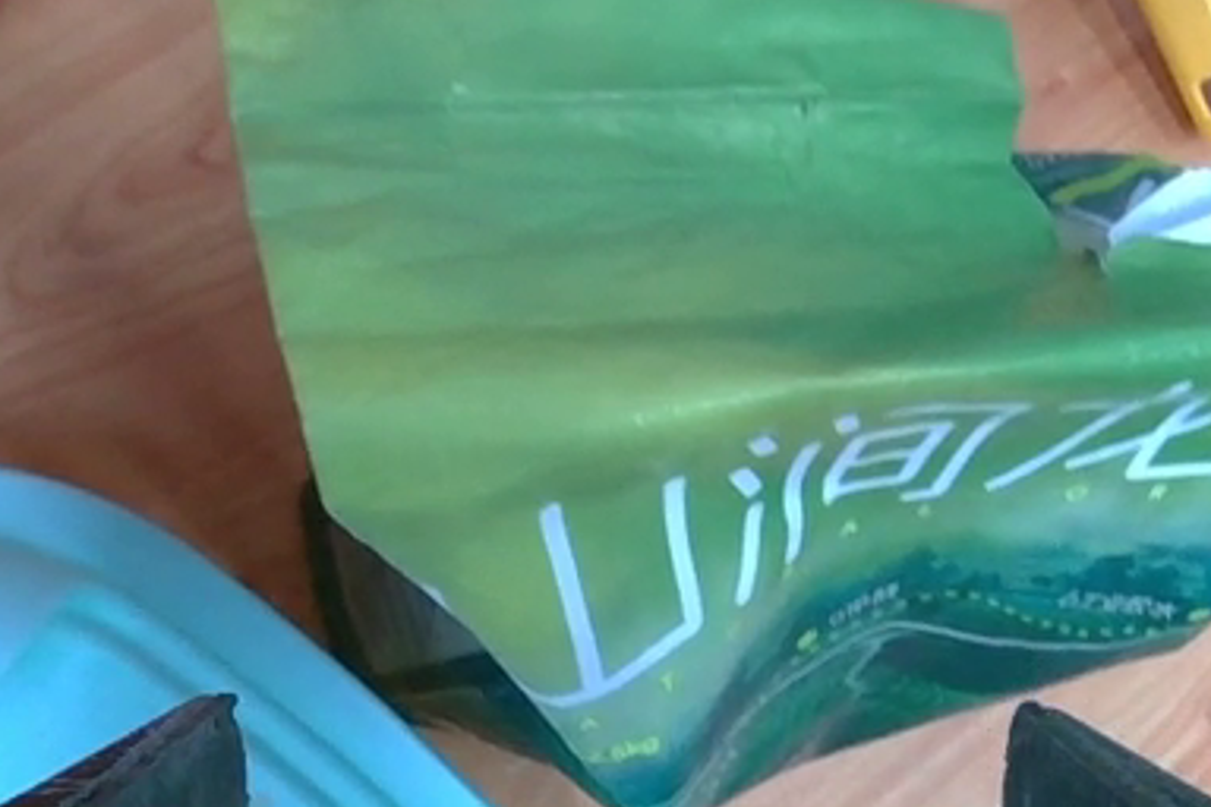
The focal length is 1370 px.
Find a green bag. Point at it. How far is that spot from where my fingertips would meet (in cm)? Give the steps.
Where the fingertips would meet: at (620, 725), depth: about 14.9 cm
Green bag: at (818, 442), depth: about 19.0 cm
Forward = object depth - fingertip depth = 19.0 - 14.9 = 4.1 cm
Right of the fingertips: about 2.7 cm
Down from the fingertips: about -3.4 cm
Distance = sqrt(forward^2 + right^2 + down^2) = sqrt(4.1^2 + 2.7^2 + (-3.4)^2) = 6.0 cm
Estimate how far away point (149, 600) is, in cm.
25.0
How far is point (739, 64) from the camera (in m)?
0.207
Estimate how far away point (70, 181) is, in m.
0.338
